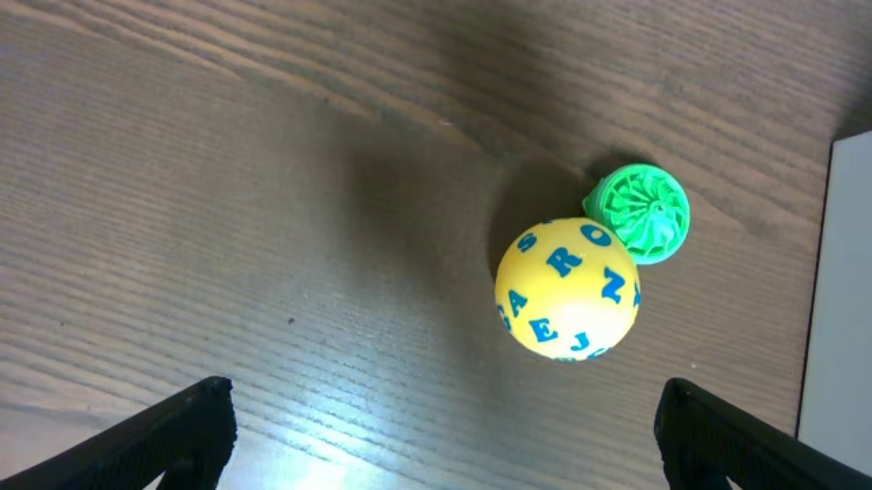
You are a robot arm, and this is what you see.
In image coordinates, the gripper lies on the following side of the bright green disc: left.
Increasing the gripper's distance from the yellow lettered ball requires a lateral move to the left.
